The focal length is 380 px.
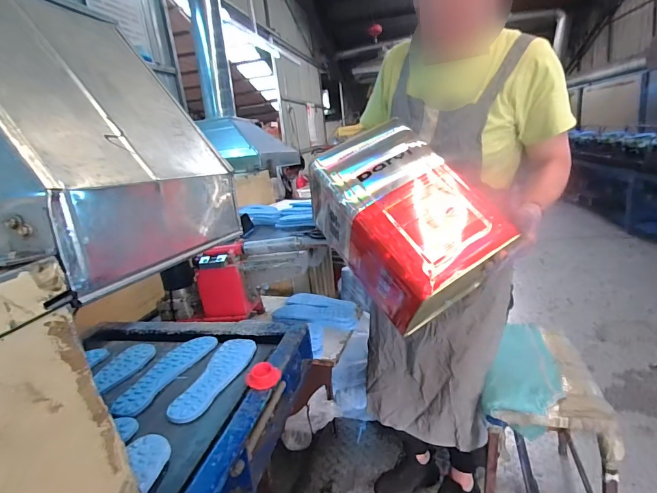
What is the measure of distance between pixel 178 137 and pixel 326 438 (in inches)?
52.16

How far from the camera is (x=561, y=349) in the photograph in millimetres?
1084

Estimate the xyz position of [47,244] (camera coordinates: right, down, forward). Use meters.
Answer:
(-0.218, -0.002, 0.292)

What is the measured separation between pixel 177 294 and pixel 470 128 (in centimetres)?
89.2

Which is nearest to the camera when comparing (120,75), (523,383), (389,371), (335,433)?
(120,75)

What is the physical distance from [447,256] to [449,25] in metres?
0.521

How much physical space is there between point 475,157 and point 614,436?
669 mm

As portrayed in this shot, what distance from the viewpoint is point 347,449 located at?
1418mm

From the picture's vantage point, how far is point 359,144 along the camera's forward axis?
75.8 centimetres

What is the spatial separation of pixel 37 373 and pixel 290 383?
54.8 centimetres

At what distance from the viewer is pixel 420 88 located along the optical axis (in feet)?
2.777

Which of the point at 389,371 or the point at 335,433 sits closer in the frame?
the point at 389,371

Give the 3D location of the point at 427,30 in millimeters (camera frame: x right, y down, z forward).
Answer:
(213, -464, 808)

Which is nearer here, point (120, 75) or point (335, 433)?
point (120, 75)

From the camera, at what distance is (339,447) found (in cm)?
142.2

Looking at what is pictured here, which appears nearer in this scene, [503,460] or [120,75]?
[120,75]

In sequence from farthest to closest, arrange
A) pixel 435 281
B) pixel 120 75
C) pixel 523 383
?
pixel 523 383, pixel 435 281, pixel 120 75

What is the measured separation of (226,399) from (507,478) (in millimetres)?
1084

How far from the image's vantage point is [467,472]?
3.661ft

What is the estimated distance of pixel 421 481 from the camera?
4.096 feet

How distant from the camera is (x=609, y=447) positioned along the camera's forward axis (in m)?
0.818

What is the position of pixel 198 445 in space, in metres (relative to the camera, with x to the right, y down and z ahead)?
(-0.199, 0.305, 0.579)

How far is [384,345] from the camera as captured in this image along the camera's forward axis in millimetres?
1049
